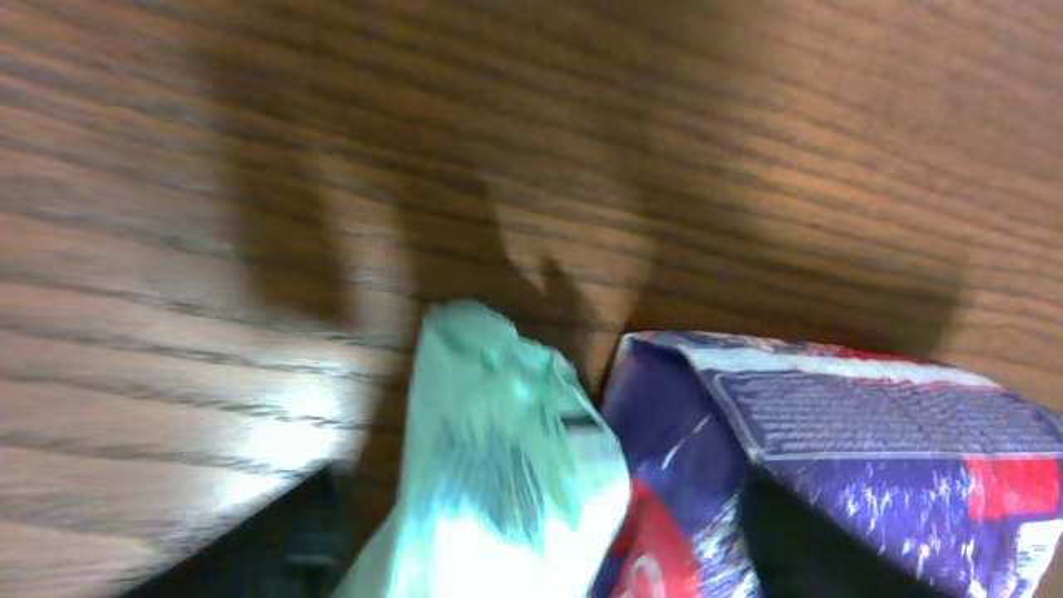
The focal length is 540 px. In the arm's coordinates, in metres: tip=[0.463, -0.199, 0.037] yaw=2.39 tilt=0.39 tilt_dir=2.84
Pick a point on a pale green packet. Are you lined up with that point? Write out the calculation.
Pale green packet: pixel (504, 522)
Where the gripper would land: (530, 490)
Gap right in the picture: about -0.006 m
Gap up in the picture: about -0.002 m
Picture right, in the arm's axes = (cos(yaw), sin(yaw)) = (cos(2.39), sin(2.39)) = (-0.731, 0.683)
Picture up, in the arm's axes = (-sin(yaw), cos(yaw)) = (-0.683, -0.731)
Move = gap right * picture right + gap up * picture up = -0.006 * (-0.731, 0.683) + (-0.002) * (-0.683, -0.731) = (0.006, -0.003) m
New position = tip + move = (0.463, -0.199) + (0.006, -0.003) = (0.469, -0.202) m
Distance to move = sqrt(0.006^2 + (-0.003)^2) = 0.007 m
Lined up (within 0.02 m)? 0.007 < 0.02, so yes
